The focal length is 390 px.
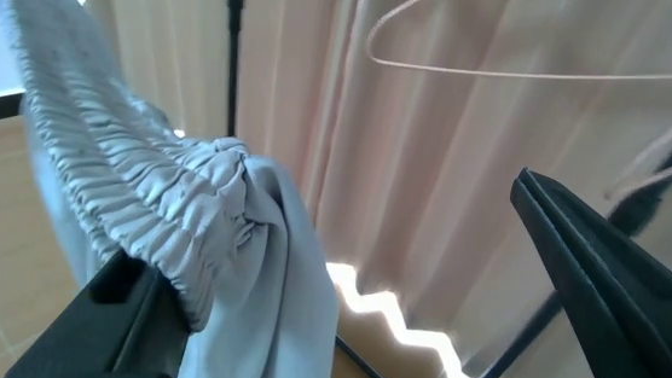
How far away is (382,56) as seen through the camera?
0.87 m

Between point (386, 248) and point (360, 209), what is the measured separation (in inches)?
5.46

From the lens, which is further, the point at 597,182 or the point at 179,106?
the point at 179,106

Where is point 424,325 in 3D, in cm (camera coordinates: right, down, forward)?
(27.5, 42.2, 119.6)

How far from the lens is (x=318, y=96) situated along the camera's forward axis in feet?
3.40

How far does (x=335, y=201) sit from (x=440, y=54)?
0.54 m

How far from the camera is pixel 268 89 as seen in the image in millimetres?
1122

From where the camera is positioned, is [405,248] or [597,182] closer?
[597,182]

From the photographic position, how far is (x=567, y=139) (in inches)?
28.49

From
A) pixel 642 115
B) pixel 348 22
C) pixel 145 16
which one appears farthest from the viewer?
pixel 145 16

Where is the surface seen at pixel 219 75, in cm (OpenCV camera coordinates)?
(-35.1, -34.2, 119.5)

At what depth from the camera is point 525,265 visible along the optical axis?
2.944 feet

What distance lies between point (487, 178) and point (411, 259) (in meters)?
0.36

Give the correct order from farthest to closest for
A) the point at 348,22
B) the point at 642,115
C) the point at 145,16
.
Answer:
the point at 145,16
the point at 348,22
the point at 642,115

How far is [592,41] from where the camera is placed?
2.088 ft

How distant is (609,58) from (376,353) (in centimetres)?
88.1

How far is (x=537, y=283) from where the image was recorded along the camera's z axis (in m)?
0.90

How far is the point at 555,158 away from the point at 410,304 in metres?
0.64

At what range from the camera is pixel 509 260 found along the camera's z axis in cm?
91.7

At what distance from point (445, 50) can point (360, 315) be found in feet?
2.56

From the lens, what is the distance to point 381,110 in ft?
3.10

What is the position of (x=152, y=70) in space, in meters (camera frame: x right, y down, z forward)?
(-0.626, -0.406, 1.356)
